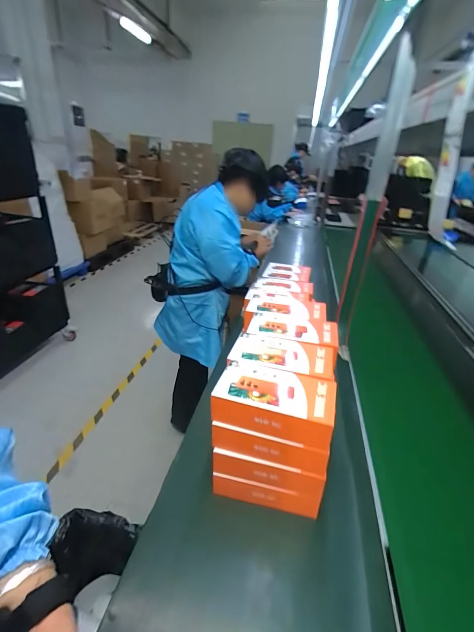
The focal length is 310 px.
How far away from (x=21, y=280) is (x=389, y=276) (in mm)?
2187

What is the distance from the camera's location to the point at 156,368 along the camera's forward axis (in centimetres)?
204.3

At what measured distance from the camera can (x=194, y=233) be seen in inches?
42.90

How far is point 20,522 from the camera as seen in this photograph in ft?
0.883

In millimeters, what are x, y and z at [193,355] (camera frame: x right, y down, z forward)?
(-182, 166, 1284)

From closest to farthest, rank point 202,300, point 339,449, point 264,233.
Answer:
point 339,449 → point 202,300 → point 264,233

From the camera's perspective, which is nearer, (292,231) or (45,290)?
(45,290)

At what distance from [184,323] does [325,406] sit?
2.797ft

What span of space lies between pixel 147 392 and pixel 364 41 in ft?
8.427

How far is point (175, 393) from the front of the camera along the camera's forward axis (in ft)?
4.751

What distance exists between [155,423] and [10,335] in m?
0.971

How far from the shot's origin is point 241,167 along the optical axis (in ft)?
3.673

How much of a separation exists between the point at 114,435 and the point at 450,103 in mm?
1929

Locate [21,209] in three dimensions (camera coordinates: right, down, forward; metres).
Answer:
(-1.405, -0.695, 2.013)

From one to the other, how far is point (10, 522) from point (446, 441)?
1195 mm

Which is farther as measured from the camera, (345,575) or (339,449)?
(339,449)

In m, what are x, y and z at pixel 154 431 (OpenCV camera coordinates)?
(-0.482, 0.680, 1.815)

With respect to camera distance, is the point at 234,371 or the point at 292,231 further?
the point at 292,231

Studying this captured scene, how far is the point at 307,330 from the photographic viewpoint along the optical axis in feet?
2.162

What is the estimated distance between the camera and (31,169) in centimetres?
163.6

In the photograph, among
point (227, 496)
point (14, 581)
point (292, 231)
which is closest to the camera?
point (14, 581)

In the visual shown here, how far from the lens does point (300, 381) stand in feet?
1.691

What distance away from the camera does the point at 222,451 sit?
0.524m
